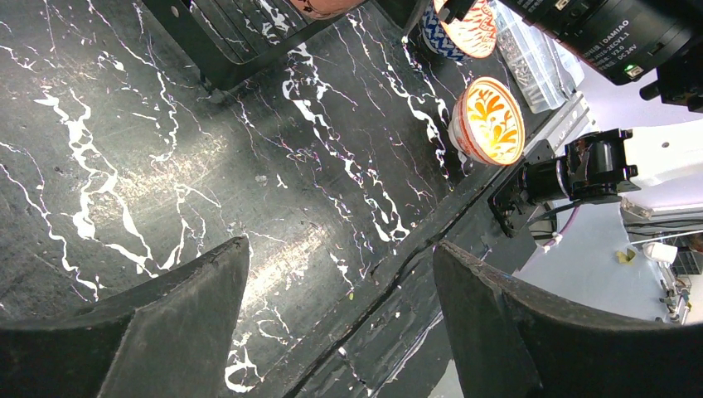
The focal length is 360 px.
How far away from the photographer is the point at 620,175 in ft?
1.372

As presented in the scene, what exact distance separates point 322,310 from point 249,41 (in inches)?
10.84

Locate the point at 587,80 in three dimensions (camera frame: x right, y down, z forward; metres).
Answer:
(0.467, -0.236, 0.683)

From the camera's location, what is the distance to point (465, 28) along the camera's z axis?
50.6 centimetres

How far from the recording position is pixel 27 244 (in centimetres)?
24.3

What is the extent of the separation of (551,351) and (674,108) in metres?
0.795

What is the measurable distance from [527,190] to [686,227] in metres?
0.415

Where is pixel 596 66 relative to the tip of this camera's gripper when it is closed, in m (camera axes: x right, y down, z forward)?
(0.156, -0.101, 0.067)

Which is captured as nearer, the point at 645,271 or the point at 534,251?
the point at 534,251

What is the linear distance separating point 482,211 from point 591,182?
135 millimetres

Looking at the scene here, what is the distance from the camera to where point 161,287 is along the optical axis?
0.090 metres

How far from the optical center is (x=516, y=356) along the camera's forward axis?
77 millimetres

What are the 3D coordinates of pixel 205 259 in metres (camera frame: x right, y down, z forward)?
(-0.045, 0.018, 0.115)

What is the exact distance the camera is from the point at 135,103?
29.1cm

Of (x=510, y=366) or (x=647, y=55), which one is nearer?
(x=510, y=366)

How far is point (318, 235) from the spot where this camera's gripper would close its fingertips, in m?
0.213

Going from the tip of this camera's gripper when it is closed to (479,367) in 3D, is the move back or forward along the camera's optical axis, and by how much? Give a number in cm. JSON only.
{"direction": "back", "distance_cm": 5.1}

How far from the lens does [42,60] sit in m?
0.263

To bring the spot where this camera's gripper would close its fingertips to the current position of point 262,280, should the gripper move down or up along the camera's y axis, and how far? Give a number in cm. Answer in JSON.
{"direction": "down", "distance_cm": 5.3}

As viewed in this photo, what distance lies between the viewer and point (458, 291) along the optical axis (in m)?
0.115

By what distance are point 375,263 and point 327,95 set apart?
0.191 m

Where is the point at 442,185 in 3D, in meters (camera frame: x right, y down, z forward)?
(0.126, -0.022, 0.465)

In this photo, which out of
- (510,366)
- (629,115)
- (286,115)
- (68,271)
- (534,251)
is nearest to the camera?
(510,366)

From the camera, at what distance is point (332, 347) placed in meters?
0.353

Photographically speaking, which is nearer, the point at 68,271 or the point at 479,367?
the point at 479,367

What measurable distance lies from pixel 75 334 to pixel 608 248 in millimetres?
825

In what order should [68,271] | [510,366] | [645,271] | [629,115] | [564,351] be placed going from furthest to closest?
[645,271], [629,115], [68,271], [510,366], [564,351]
